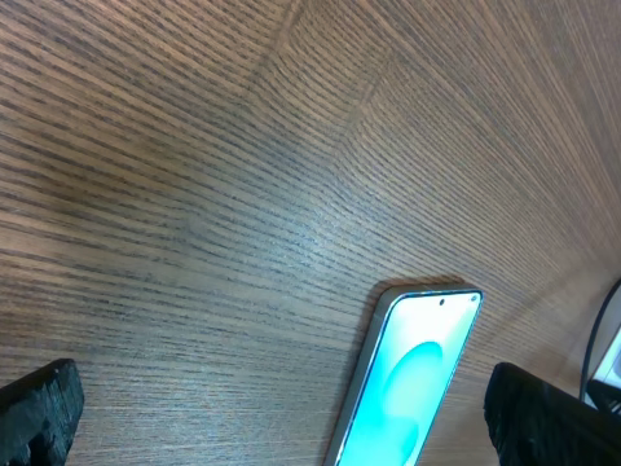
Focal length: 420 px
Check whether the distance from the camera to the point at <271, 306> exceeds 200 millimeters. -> No
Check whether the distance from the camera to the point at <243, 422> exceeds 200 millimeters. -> No
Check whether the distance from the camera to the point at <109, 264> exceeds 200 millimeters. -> No
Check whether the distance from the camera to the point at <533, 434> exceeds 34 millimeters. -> Yes
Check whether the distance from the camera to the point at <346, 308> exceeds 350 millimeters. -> No
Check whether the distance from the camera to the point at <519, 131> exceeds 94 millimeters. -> Yes
